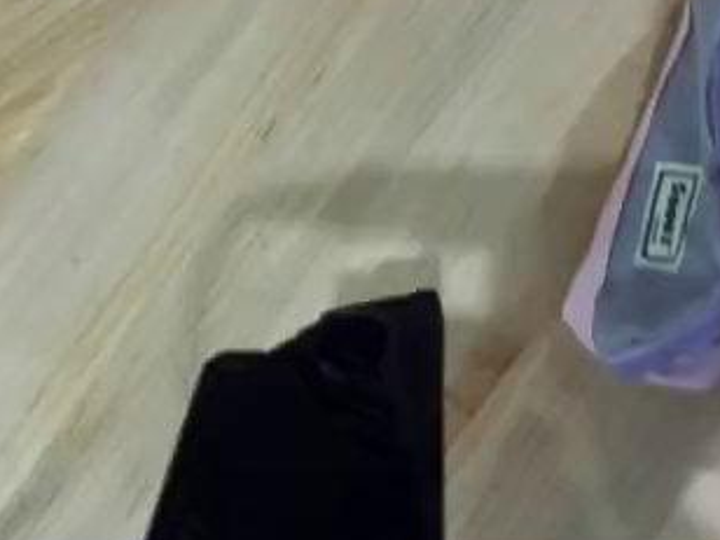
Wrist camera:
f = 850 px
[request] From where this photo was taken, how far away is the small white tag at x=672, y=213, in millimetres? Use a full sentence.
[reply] Relative to the camera, the small white tag at x=672, y=213 sits at a depth of 295 mm.
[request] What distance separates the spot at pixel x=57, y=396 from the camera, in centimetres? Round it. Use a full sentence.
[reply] The spot at pixel x=57, y=396 has a depth from the camera of 39 cm.
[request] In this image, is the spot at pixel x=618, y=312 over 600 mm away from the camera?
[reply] No
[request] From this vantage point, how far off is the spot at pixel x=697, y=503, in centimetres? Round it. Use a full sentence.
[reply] The spot at pixel x=697, y=503 has a depth from the camera of 35 cm.
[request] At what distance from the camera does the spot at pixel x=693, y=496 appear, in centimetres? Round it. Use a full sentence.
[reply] From the lens, the spot at pixel x=693, y=496 is about 35 cm away.
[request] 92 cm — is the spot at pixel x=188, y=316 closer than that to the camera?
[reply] Yes
